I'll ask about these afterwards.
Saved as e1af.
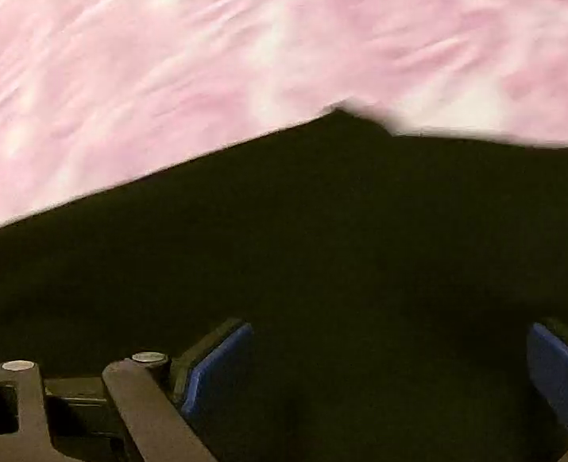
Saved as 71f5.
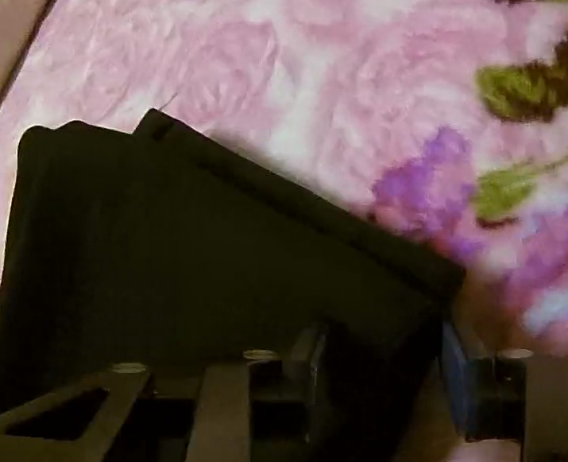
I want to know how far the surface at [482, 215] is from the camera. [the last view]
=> Maybe 21.6 cm.
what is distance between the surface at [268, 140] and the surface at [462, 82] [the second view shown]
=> roughly 11.1 cm
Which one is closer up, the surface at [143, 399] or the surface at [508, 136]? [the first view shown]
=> The surface at [143, 399] is in front.
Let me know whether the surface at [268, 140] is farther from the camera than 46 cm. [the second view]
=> nope
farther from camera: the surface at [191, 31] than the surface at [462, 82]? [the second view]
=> yep
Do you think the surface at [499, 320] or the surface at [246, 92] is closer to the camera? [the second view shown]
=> The closer one is the surface at [499, 320].
